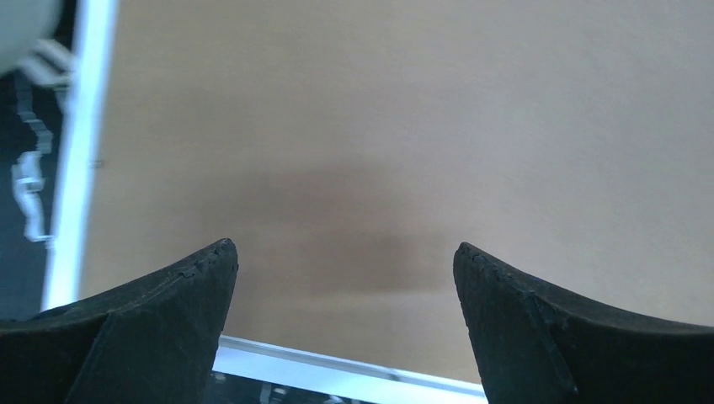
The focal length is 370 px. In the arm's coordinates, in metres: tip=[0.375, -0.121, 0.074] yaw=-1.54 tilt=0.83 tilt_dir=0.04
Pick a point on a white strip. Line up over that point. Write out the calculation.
White strip: pixel (93, 29)
Spot straight below the gripper: (347, 231)
Offset right in the picture ≈ -0.135 m
Offset up in the picture ≈ 0.108 m
Picture right, in the arm's axes = (cos(yaw), sin(yaw)) = (cos(-1.54), sin(-1.54)) = (0.031, -1.000)
Picture up, in the arm's axes = (-sin(yaw), cos(yaw)) = (1.000, 0.031)
Move = offset right * picture right + offset up * picture up = -0.135 * (0.031, -1.000) + 0.108 * (1.000, 0.031) = (0.104, 0.138) m
New position = tip + move = (0.375, -0.121) + (0.104, 0.138) = (0.479, 0.017) m
Distance to move = sqrt(0.104^2 + 0.138^2) = 0.173 m
Lined up before moving (within 0.02 m)? 0.173 >= 0.02, so no
